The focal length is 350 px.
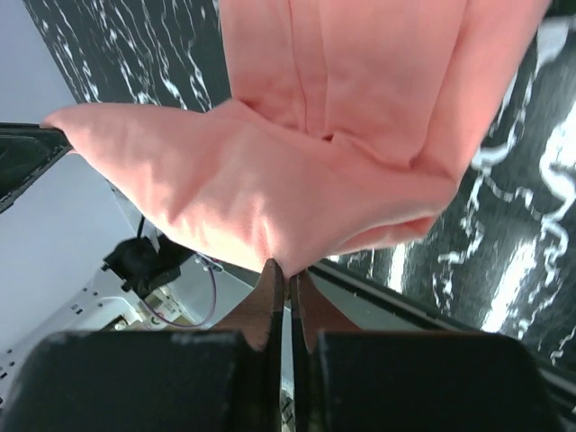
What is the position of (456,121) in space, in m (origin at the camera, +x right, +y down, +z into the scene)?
(0.102, -0.061, 0.217)

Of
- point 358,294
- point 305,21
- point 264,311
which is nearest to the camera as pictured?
point 264,311

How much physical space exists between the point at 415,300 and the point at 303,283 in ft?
0.96

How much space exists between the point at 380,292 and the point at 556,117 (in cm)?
25.2

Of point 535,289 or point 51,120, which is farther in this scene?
point 535,289

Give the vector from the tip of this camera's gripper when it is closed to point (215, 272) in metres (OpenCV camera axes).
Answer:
(-0.146, 0.083, 0.538)

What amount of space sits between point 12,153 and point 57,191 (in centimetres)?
57.3

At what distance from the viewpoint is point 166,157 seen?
20.9 centimetres

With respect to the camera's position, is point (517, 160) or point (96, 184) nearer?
point (517, 160)

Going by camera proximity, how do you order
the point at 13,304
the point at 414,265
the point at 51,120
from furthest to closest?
the point at 13,304 → the point at 414,265 → the point at 51,120

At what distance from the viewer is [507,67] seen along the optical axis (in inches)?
7.37

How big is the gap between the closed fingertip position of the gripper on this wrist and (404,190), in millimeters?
105

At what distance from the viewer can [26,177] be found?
0.23 m

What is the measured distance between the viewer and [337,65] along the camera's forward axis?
0.25m

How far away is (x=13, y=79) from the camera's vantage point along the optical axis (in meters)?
0.58

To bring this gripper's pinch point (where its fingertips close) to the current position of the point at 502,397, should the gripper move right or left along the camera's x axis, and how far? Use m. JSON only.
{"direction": "right", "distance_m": 0.020}

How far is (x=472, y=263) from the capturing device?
0.29 m

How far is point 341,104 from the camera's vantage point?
26.2 centimetres

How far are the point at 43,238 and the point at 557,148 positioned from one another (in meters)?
0.86

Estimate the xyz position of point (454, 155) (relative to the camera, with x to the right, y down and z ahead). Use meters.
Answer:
(0.106, -0.042, 0.227)

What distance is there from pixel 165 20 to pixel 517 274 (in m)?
0.40

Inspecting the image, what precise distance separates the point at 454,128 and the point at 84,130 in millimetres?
232

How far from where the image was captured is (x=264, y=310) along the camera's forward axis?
9.1 centimetres

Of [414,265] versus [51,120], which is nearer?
[51,120]

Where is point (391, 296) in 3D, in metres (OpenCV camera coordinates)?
(0.111, 0.085, 0.390)

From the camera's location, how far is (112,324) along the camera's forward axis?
0.51 m

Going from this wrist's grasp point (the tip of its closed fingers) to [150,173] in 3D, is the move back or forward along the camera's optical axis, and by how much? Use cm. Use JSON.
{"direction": "forward", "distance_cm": 5.9}
